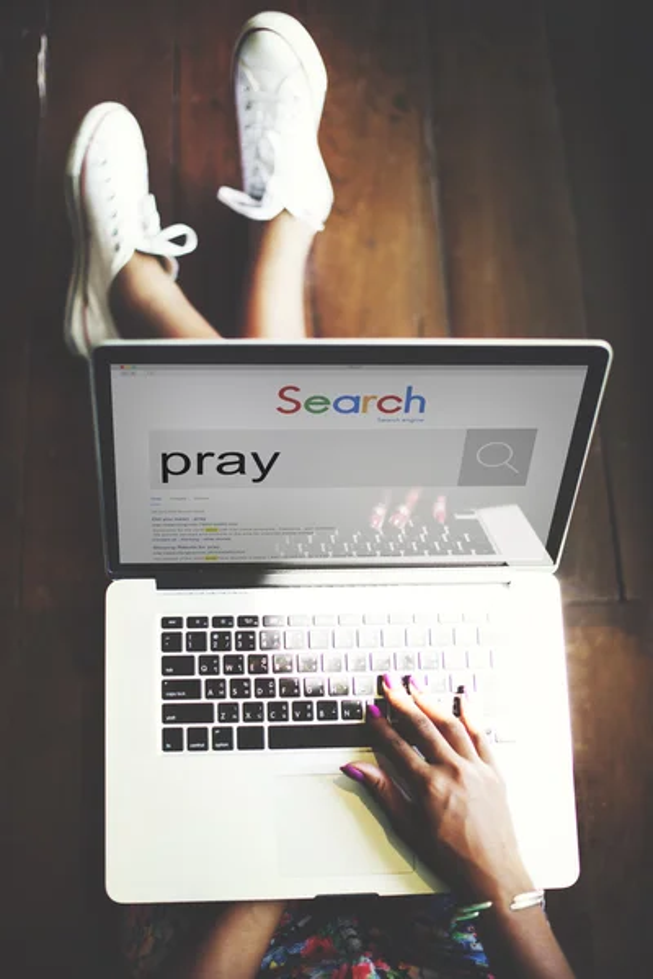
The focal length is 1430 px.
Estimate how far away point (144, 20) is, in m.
1.461
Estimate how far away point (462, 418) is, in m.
1.001
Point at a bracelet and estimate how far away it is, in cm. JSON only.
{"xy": [487, 904], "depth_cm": 105.1}
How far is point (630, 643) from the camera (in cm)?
123.2
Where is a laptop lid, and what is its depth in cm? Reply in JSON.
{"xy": [342, 452], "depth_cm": 101.9}
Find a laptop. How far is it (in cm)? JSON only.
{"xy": [327, 599], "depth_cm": 109.1}
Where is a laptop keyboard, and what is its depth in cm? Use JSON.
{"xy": [310, 676], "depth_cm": 107.6}
